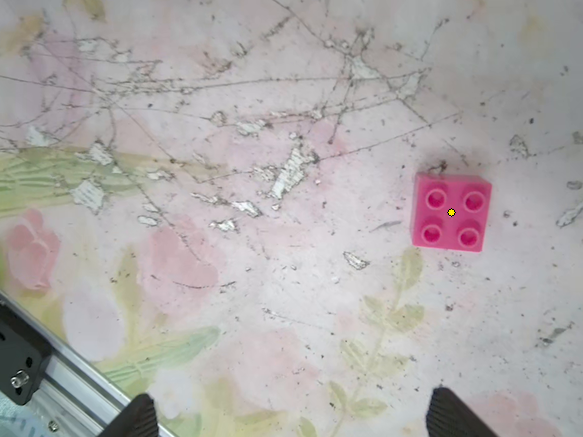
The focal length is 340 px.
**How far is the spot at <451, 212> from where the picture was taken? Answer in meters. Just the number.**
0.162

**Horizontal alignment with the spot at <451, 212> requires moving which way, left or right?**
right

